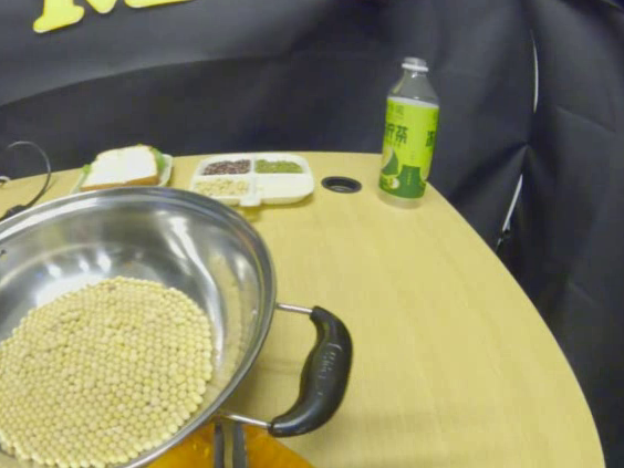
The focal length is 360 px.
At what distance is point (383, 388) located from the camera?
21.4cm

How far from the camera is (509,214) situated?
2.855ft

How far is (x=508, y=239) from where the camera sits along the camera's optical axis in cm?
88.9

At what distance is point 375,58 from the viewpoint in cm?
67.1

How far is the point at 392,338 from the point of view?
256 millimetres

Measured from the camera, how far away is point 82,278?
10.57 inches

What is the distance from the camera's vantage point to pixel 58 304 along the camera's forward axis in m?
0.240

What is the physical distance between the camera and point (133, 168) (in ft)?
1.526

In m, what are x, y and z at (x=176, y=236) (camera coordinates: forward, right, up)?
(0.279, -0.111, 0.000)

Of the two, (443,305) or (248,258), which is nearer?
(248,258)

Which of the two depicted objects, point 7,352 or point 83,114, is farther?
point 83,114

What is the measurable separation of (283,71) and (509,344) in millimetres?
661

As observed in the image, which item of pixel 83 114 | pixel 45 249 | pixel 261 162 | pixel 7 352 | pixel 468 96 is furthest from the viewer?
pixel 468 96

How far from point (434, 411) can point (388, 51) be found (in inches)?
29.09

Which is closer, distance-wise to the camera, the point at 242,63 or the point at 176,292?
the point at 176,292

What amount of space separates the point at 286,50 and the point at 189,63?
194 millimetres

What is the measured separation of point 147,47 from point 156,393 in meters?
0.718

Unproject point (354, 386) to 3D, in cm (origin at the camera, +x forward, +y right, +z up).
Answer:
(21.5, 3.3, -11.1)

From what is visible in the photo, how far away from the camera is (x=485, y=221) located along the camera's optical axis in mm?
872

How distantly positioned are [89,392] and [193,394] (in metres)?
0.073

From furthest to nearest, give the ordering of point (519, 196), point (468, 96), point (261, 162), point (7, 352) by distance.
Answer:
point (519, 196) → point (468, 96) → point (261, 162) → point (7, 352)

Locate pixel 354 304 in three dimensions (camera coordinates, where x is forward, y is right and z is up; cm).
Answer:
(28.7, 3.6, -6.4)

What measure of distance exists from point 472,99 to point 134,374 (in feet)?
2.773
